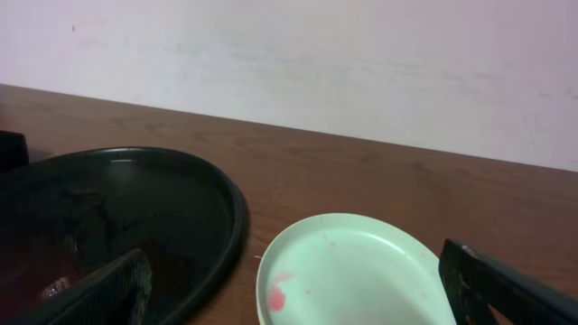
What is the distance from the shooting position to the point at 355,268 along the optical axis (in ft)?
0.980

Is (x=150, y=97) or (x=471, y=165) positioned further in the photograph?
(x=150, y=97)

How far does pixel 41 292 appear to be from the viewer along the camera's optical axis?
0.267 meters

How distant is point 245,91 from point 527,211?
0.536 meters

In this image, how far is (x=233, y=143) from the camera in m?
0.567

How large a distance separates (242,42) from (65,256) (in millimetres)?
459

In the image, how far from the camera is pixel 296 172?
48.5 centimetres

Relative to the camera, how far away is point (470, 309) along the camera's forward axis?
0.268 ft

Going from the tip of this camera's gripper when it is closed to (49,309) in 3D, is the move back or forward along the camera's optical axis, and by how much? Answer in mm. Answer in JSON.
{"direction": "back", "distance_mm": 34}

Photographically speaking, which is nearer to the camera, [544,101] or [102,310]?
[102,310]

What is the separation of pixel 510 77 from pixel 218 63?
549 millimetres

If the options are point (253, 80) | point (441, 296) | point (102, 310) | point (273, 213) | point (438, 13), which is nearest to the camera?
point (102, 310)

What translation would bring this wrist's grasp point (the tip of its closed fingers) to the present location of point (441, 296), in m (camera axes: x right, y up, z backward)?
(0.144, -0.091, -0.176)

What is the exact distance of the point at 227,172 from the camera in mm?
470

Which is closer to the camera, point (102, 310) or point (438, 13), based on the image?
point (102, 310)

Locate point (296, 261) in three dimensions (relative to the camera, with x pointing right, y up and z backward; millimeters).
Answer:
(11, -102, -299)

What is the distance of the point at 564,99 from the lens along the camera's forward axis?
1.644 ft

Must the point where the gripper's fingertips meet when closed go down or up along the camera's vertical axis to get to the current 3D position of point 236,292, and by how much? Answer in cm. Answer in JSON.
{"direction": "down", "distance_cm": 9.2}

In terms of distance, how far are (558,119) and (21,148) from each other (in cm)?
89.2

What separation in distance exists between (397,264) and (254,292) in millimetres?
150

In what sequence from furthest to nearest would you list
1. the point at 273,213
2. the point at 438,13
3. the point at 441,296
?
the point at 438,13 > the point at 273,213 > the point at 441,296

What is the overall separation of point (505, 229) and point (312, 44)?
0.430 m

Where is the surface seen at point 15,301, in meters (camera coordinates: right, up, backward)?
(-0.241, -0.124, -0.259)

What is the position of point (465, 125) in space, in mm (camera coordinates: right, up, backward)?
(345, 68, -561)

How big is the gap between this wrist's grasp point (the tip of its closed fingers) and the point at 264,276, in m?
0.193

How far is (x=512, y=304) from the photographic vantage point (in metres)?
0.065

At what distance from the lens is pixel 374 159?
54.0cm
